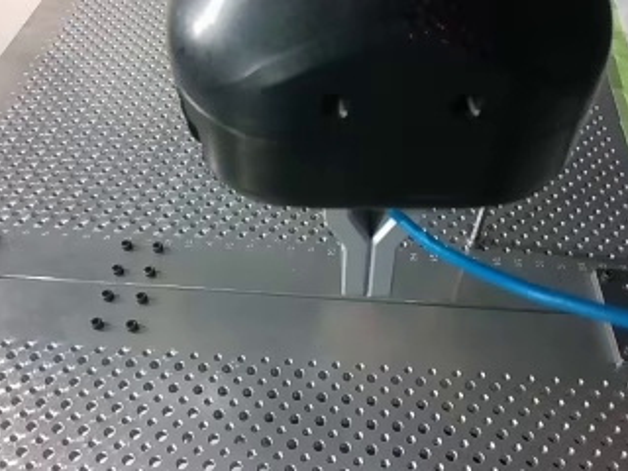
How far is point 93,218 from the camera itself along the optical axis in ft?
1.98

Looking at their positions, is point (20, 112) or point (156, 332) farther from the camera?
point (20, 112)

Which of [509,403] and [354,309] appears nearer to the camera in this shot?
[509,403]

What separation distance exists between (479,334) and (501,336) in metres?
0.02

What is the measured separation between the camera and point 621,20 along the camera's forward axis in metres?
0.88

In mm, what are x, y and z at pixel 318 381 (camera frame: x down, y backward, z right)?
(120, -484, 4)

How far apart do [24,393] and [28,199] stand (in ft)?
0.75

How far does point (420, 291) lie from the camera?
0.55 metres

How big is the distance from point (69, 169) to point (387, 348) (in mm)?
395

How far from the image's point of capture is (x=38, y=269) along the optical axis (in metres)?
0.56

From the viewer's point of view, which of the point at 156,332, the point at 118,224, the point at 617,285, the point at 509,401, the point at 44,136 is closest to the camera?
the point at 509,401

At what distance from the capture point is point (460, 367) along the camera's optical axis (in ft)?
1.62

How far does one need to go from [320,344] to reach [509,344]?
0.533 feet

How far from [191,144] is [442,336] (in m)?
0.36

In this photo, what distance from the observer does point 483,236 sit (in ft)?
1.95

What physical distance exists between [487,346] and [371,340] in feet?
0.33

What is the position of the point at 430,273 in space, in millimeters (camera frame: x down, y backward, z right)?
(36, -560, 110)

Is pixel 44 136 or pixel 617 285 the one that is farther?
pixel 44 136

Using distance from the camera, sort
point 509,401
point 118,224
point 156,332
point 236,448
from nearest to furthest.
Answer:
point 236,448
point 509,401
point 156,332
point 118,224

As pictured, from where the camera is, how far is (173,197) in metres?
0.63

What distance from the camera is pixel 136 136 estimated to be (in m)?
0.69

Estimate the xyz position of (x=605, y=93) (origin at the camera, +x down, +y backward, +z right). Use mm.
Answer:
(-179, -755, 367)

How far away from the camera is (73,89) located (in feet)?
2.47
